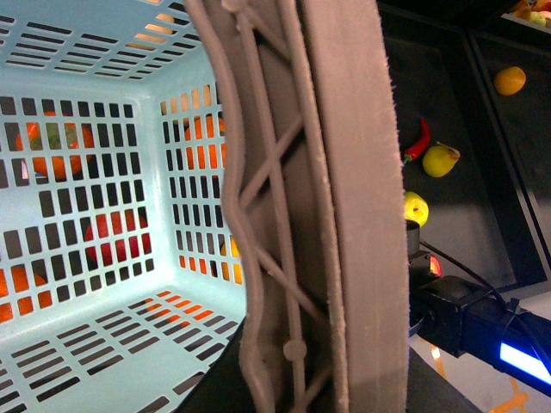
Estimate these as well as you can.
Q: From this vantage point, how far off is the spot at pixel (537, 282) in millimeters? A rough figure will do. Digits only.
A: 793
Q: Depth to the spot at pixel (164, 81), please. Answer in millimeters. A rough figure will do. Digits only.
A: 307
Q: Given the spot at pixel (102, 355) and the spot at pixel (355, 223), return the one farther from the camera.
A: spot at pixel (102, 355)
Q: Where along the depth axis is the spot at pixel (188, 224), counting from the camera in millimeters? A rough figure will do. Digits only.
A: 331
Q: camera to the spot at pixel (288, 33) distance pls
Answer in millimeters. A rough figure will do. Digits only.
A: 64
